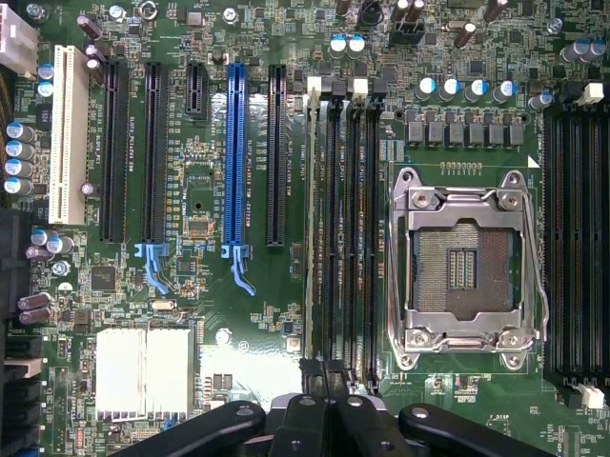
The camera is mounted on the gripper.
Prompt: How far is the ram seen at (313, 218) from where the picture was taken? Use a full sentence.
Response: Relative to the camera, the ram seen at (313, 218) sits at a depth of 0.189 metres.

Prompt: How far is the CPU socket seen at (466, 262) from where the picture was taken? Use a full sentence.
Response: Relative to the camera, the CPU socket seen at (466, 262) sits at a depth of 0.190 metres.

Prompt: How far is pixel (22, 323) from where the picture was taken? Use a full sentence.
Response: Relative to the camera, pixel (22, 323) sits at a depth of 0.177 metres.

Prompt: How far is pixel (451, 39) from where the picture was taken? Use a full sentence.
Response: Relative to the camera, pixel (451, 39) sits at a depth of 0.196 metres.

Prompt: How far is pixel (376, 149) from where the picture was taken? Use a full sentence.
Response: Relative to the camera, pixel (376, 149) sits at a depth of 0.192 metres.

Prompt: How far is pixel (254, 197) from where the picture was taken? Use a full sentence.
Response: Relative to the camera, pixel (254, 197) sits at a depth of 0.192 metres.

